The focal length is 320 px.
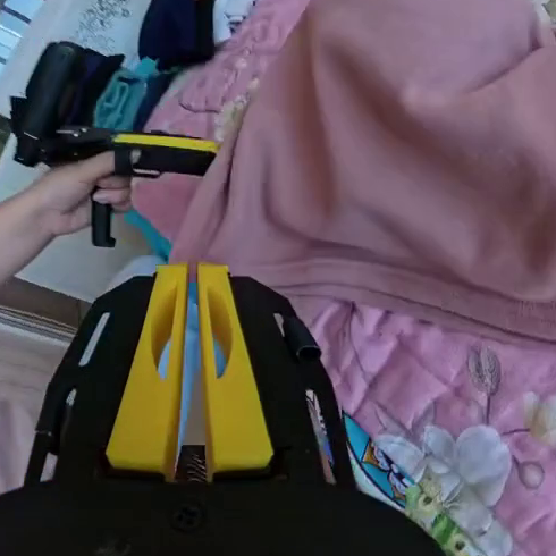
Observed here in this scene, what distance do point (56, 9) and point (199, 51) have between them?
0.731 metres

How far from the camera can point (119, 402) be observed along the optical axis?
6.3cm

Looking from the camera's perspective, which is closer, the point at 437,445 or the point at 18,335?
the point at 437,445

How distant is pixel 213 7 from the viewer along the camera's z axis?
0.452 metres

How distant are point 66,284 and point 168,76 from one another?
1076 millimetres

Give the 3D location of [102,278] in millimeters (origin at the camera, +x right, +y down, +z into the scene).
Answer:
(-812, 6, 1330)

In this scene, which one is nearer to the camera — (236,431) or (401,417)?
(236,431)

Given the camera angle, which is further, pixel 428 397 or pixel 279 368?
pixel 428 397

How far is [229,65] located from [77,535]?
562mm

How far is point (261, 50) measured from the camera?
0.400m

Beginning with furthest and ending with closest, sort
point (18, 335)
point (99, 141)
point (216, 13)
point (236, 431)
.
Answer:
point (18, 335) → point (216, 13) → point (99, 141) → point (236, 431)

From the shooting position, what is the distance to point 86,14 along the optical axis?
27.42 inches

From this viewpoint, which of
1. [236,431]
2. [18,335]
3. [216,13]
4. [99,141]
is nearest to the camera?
[236,431]

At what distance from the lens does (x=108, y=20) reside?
2.447 feet

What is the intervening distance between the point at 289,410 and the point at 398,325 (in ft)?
0.449

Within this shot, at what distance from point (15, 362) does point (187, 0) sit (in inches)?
55.03

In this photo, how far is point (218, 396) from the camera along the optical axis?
0.232 ft

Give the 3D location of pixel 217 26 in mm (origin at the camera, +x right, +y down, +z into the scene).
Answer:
(-83, -462, 474)

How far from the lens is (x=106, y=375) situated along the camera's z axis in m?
0.068

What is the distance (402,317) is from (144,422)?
0.540 feet

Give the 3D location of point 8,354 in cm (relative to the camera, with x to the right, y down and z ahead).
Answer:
(-110.5, 34.5, 98.9)

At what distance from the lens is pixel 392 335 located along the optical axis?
0.190 meters

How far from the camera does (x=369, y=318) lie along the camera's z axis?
7.94 inches
